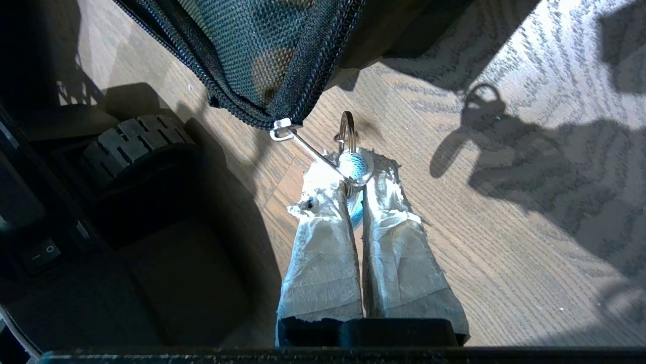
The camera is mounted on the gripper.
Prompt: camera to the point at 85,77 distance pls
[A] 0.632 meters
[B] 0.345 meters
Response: [A]

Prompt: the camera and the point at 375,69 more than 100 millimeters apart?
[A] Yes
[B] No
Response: [A]

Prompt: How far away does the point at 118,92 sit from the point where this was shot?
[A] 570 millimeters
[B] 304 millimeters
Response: [A]

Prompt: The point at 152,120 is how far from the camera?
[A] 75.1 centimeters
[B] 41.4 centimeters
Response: [B]

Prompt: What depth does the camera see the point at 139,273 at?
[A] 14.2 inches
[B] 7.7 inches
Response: [A]

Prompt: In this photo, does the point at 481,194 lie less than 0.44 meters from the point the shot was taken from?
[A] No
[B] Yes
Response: [B]

